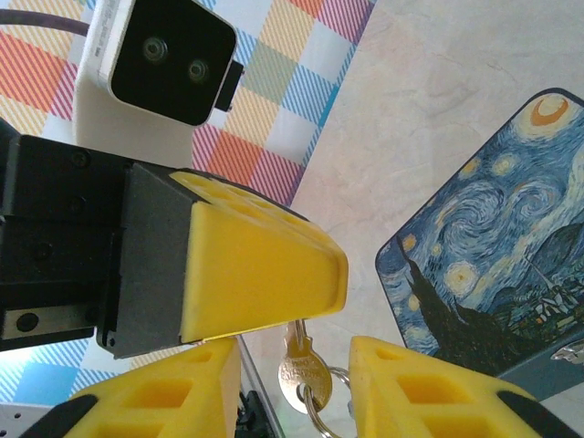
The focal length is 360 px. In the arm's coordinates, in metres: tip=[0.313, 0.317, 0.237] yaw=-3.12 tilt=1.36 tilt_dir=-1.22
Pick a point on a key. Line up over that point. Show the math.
Key: pixel (297, 372)
Going straight down, the gripper lands at: (293, 355)
Gap right in the image ≈ -0.006 m
Gap up in the image ≈ -0.002 m
Image right, in the arm's axes = (cos(yaw), sin(yaw)) = (cos(-3.12), sin(-3.12)) = (-1.000, -0.022)
Image up, in the arm's axes = (-sin(yaw), cos(yaw)) = (0.022, -1.000)
Move = gap right · image right + gap up · image up = -0.006 · (-1.000, -0.022) + (-0.002) · (0.022, -1.000) = (0.006, 0.002) m
Target = tip + move = (0.313, 0.317) + (0.006, 0.002) = (0.319, 0.319) m
Length of the move = √(0.006² + 0.002²) = 0.006 m
Lined up before moving (within 0.02 m)? 0.006 < 0.02, so yes
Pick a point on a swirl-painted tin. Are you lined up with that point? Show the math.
Swirl-painted tin: pixel (494, 255)
Going straight down, the gripper lands at: (293, 355)
Gap right in the image ≈ -0.003 m
Gap up in the image ≈ 0.089 m
Image right, in the arm's axes = (cos(yaw), sin(yaw)) = (cos(-3.12), sin(-3.12)) = (-1.000, -0.022)
Image up, in the arm's axes = (-sin(yaw), cos(yaw)) = (0.022, -1.000)
Move = gap right · image right + gap up · image up = -0.003 · (-1.000, -0.022) + 0.089 · (0.022, -1.000) = (0.005, -0.089) m
Target = tip + move = (0.313, 0.317) + (0.005, -0.089) = (0.318, 0.228) m
Length of the move = √(0.005² + (-0.089)²) = 0.089 m
Lined up (within 0.02 m)? 0.089 ≥ 0.02, so no
